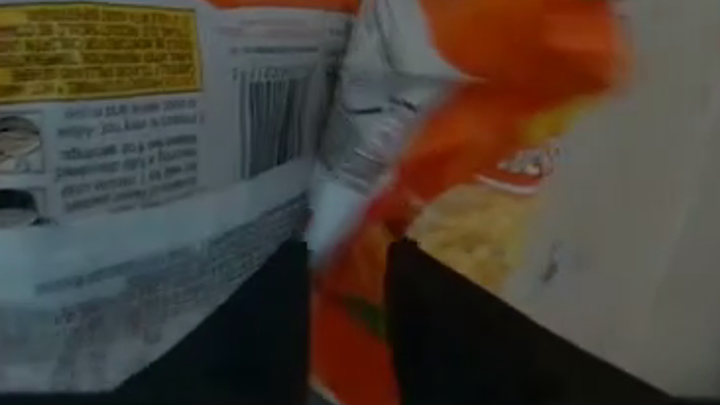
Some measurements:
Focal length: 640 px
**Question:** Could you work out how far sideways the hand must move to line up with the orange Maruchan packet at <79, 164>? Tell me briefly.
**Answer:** It's 4.2 cm to the left.

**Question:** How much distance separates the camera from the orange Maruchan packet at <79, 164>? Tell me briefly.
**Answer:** 9.6 cm, roughly.

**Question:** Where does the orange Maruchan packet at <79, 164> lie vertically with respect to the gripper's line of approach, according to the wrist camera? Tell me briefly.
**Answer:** 2.2 cm up.

